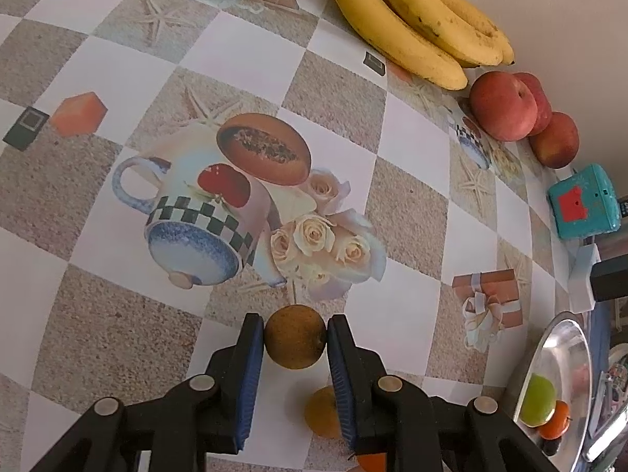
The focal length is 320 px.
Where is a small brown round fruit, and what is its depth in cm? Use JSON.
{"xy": [296, 331], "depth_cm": 11.3}
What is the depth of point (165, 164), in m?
0.143
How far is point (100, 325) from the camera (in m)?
0.114
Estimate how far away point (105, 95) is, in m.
0.137
